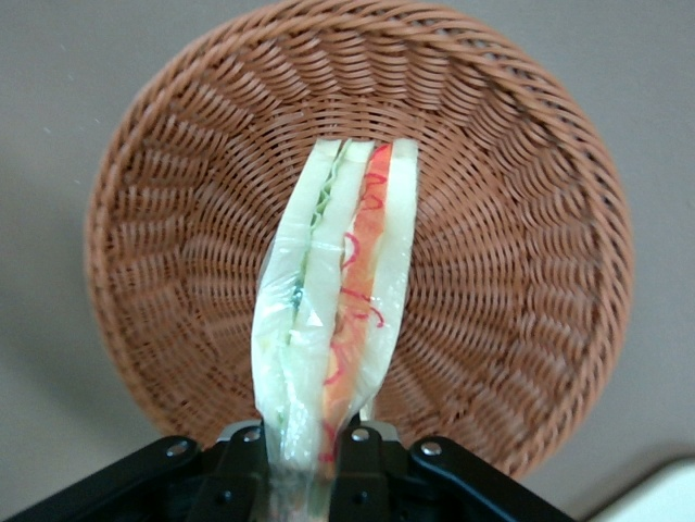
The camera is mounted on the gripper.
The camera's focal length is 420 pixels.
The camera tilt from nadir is 15 degrees.
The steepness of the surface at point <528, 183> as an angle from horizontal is 65 degrees.
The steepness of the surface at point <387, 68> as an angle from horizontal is 64 degrees.
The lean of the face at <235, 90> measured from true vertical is 29 degrees.
